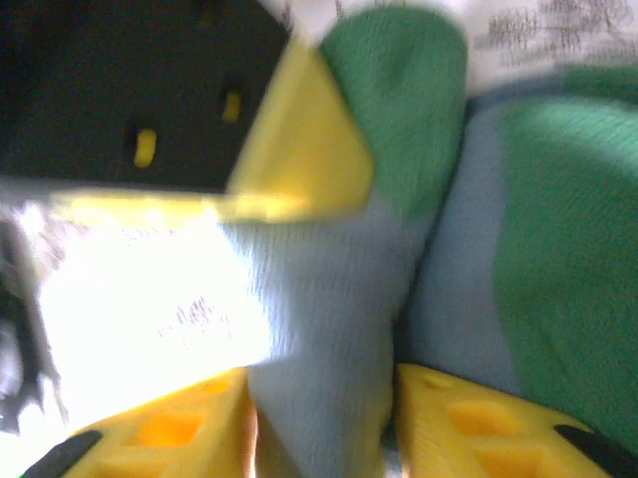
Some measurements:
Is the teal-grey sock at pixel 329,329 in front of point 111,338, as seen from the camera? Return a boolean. True
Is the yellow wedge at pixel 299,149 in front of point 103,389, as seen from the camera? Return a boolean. True
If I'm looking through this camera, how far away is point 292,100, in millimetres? Roughly 72 mm from the viewpoint.
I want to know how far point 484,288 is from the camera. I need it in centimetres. Maybe 8.6 cm.
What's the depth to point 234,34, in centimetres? I'd estimate 6.9 cm.
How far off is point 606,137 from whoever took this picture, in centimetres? Maybe 8.0 cm.
